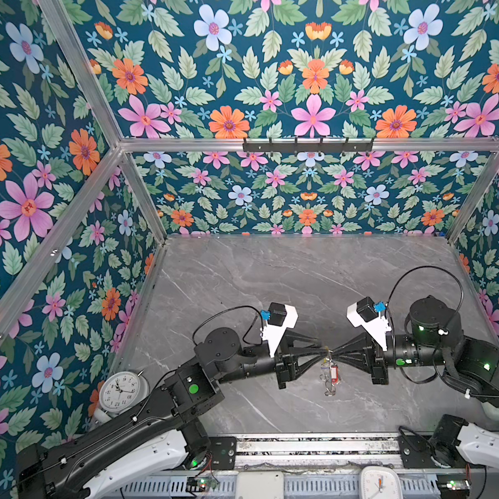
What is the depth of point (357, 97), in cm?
85.3
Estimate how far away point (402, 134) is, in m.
0.944
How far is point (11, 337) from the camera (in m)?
0.624
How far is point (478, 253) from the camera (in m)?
1.114
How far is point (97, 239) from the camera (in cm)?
88.5
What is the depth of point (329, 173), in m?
1.058
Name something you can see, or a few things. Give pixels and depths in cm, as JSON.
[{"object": "black hook rail", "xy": [322, 146], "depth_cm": 93.3}, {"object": "aluminium base rail", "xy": [259, 453], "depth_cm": 77.0}]
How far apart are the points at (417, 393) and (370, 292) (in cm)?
34.7
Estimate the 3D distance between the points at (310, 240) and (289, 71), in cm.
59.4
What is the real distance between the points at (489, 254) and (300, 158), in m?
0.725
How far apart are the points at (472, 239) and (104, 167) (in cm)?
126.0
